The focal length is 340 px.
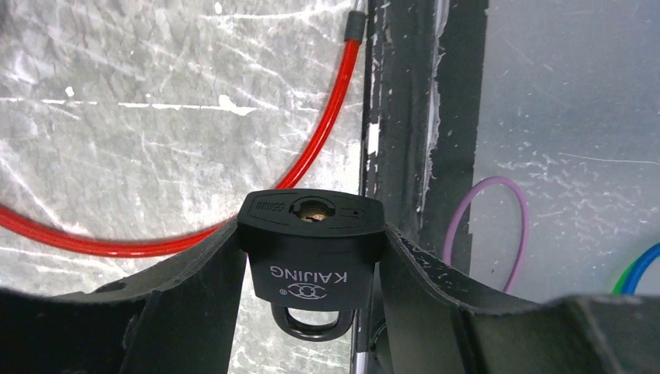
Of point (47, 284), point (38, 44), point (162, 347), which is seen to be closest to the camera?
point (162, 347)

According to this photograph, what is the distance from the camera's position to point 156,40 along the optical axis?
284mm

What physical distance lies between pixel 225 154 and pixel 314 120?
0.089 m

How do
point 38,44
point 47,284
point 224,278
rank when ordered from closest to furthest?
point 224,278, point 38,44, point 47,284

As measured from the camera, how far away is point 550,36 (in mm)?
348

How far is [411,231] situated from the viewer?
356 millimetres

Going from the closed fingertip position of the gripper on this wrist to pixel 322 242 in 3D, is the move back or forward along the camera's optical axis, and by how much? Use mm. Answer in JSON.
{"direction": "back", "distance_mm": 29}

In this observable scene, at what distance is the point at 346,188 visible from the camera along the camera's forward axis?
339 mm

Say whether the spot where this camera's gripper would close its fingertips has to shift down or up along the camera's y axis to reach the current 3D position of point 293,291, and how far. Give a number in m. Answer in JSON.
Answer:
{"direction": "down", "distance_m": 0.024}

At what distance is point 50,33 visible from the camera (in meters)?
0.270

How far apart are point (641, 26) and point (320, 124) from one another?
1.228 feet

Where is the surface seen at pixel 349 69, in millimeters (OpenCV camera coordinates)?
(19, -110, 309)

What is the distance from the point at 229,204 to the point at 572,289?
0.421 m

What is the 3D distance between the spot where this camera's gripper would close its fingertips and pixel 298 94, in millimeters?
197

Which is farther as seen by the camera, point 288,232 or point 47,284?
point 47,284

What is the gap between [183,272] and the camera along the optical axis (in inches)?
3.40

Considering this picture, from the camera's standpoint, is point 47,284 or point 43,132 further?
point 47,284

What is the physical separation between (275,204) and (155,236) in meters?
0.230

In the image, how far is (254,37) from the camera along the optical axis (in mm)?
298

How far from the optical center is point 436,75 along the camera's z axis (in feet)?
1.085

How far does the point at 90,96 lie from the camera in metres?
0.282

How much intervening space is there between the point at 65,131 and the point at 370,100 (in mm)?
271

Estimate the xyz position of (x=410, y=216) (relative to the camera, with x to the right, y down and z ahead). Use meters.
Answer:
(0.086, 0.029, 0.354)

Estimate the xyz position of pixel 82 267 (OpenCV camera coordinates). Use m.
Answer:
(-0.226, 0.072, 0.305)

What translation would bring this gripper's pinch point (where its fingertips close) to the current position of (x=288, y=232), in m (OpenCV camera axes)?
(-0.009, -0.002, -0.029)

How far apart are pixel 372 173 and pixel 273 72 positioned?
0.135 metres

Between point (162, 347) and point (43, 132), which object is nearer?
point (162, 347)
